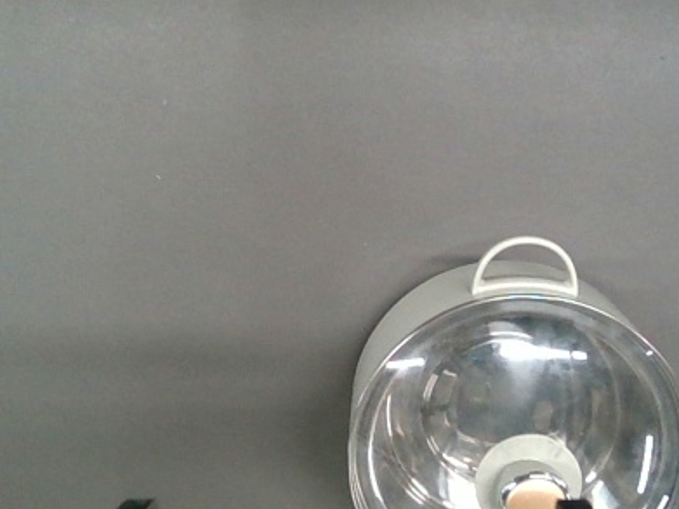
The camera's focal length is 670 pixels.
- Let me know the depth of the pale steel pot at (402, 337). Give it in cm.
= 45.8
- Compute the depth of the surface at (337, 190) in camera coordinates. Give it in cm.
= 56.2
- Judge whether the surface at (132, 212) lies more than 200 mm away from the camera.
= Yes.
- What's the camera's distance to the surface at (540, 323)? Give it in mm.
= 489
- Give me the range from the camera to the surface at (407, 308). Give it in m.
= 0.505
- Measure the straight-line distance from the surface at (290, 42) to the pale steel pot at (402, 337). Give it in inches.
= 10.1
